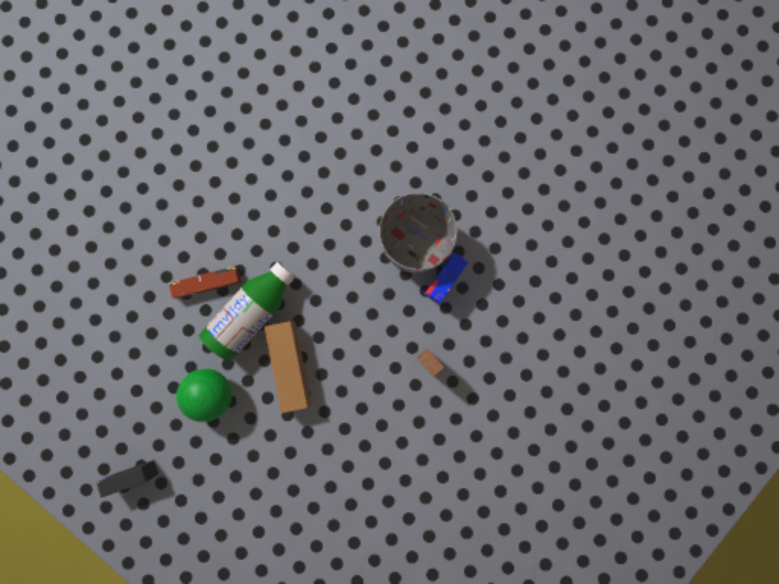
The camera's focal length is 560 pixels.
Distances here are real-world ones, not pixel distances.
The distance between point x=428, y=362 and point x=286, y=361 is 178 mm.
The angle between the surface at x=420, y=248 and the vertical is 90 deg.
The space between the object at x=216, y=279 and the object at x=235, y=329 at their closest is 12 mm.
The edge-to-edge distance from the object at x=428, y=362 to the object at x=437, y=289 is 61 mm.
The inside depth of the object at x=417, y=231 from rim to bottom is 74 mm.
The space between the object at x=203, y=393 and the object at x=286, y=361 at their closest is 58 mm.
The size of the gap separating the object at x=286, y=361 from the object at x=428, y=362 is 147 mm.
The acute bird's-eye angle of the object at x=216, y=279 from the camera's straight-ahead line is 76 deg.
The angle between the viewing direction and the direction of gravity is 3 deg.
